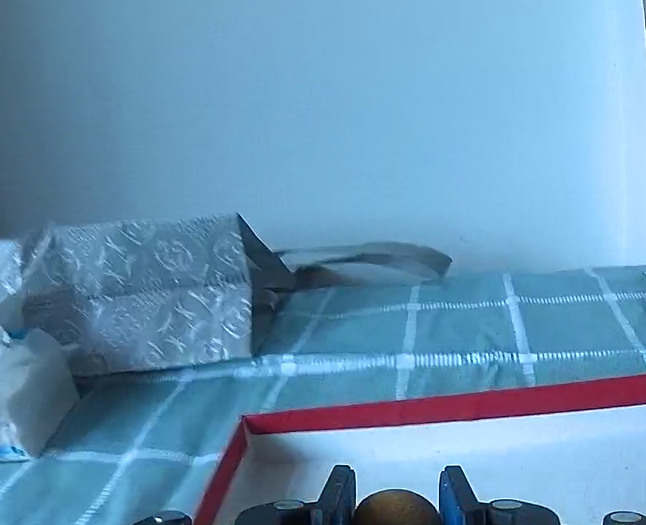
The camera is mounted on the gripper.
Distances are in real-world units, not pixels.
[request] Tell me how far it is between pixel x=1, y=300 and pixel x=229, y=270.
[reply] ~7.9 inches.
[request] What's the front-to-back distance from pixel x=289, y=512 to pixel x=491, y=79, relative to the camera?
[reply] ~20.2 inches.
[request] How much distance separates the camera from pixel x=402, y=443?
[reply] ~11.5 inches.
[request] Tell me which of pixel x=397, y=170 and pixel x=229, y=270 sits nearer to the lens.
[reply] Pixel x=229, y=270.
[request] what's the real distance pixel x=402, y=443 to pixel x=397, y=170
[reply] ~17.2 inches.
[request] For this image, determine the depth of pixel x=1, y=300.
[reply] ~16.0 inches.
